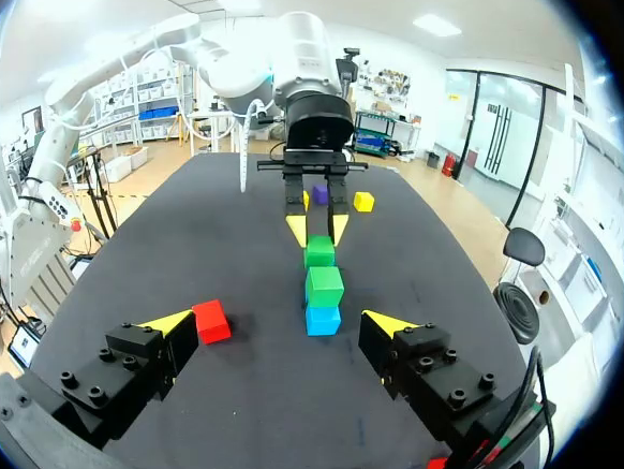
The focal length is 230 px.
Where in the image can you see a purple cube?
[322, 194]

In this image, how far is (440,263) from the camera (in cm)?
35.1

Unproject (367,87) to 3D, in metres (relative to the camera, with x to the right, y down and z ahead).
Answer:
(1.119, -2.760, 3.558)

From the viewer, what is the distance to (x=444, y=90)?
136.75 inches

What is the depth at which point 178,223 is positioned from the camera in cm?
34.1

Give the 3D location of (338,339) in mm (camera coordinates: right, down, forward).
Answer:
(30, 111, 222)

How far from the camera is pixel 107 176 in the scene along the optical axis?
1896 mm

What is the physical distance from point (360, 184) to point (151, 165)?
3.06m

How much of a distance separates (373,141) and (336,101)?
3.97m

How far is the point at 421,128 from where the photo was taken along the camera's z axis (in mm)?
3997

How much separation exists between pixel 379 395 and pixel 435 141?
5272 mm

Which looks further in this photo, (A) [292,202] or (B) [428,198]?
(B) [428,198]

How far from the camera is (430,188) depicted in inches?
113.08

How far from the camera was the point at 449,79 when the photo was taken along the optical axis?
326.8 centimetres

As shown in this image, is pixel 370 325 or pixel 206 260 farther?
pixel 206 260

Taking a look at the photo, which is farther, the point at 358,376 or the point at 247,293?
the point at 247,293

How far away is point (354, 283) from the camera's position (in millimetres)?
292

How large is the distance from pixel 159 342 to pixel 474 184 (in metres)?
4.51
